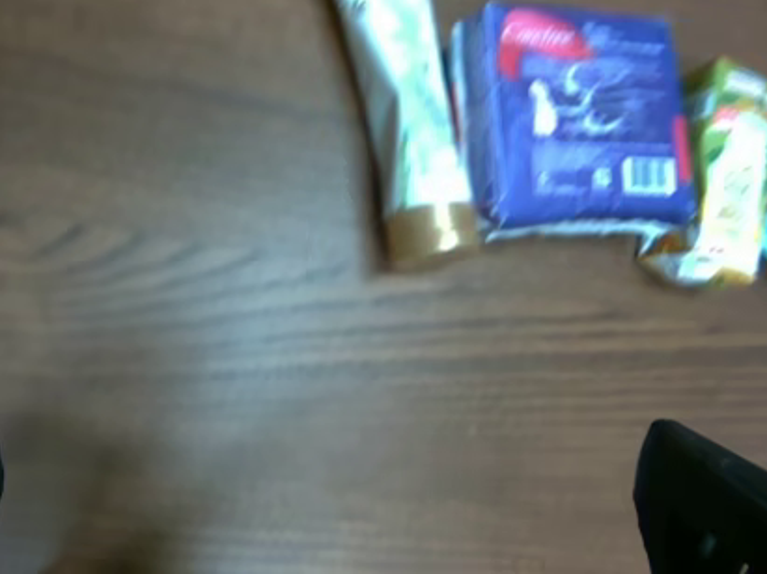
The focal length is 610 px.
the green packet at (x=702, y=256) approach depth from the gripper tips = 24.1 cm.
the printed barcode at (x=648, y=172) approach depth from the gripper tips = 24.2 cm.
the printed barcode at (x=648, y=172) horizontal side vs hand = Right.
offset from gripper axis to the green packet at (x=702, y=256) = Right 23.0 cm, down 9.1 cm.
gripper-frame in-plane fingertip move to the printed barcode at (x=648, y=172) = Right 18.6 cm, down 4.0 cm.
